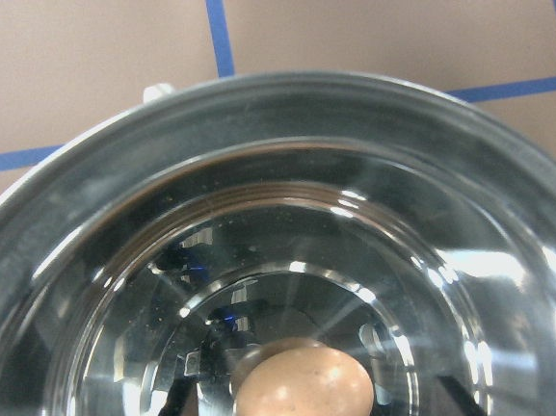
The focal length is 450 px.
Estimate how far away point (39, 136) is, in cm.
24.9
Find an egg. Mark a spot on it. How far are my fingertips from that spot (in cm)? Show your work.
Where the fingertips would meet: pixel (312, 392), depth ≈ 16.0 cm
Egg: pixel (304, 402), depth ≈ 18.1 cm
Forward = object depth - fingertip depth = 18.1 - 16.0 = 2.1 cm
Right of the fingertips ≈ -0.2 cm
Down from the fingertips ≈ 1.1 cm
Total distance = sqrt(forward^2 + right^2 + down^2) = sqrt(2.1^2 + (-0.2)^2 + 1.1^2) = 2.4 cm
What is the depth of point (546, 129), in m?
0.298
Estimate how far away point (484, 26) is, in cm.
29.9
